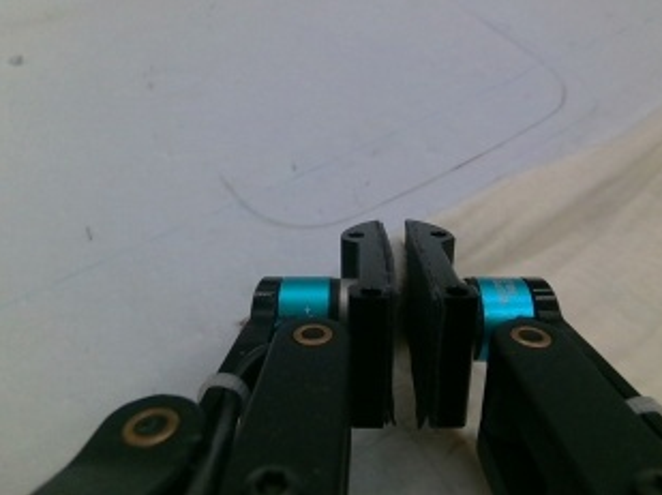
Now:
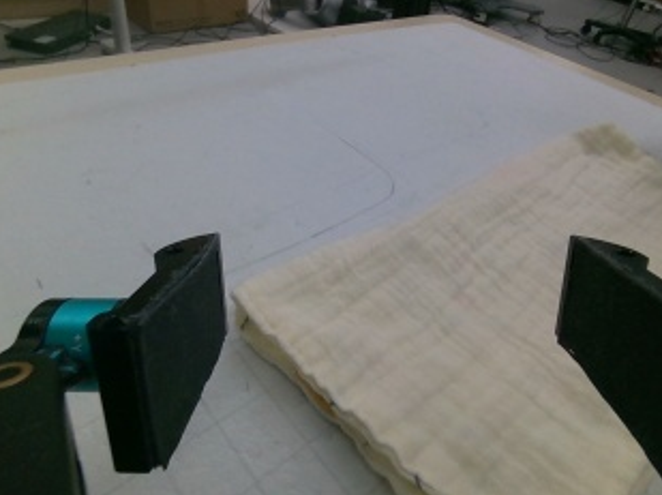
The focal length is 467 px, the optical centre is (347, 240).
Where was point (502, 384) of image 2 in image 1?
out of view
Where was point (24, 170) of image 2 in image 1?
[73, 69]
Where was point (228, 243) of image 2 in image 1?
[338, 177]
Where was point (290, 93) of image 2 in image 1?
out of view
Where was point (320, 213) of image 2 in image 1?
[462, 132]
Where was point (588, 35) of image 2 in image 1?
out of view
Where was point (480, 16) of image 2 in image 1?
out of view
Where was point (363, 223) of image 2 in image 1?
[525, 150]
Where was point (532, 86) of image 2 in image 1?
out of view
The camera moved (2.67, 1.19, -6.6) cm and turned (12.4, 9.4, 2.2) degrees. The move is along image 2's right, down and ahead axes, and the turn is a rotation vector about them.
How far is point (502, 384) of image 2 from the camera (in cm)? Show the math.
Same point in image 1: out of view, so can't triangulate
Depth by eye ~ 18.0 cm
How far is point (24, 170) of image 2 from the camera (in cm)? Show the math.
Same point in image 1: (73, 69)
Lens distortion: small
Corrected for the turn = (73, 69) rotated by (-12.4, -9.4, -2.2) degrees = (-28, 176)
Shift in x = -28 - 24 = -52 px
Pixels from centre = -28 - 347 = -375 px
Depth = (focal length * move right - pixels from centre * move ahead) / shift = (467 * 2.67 - (-375) * (-6.6)) / (-52) = (1246.89 - 2475) / (-52) = -1228.11 / (-52) = 23.6 cm
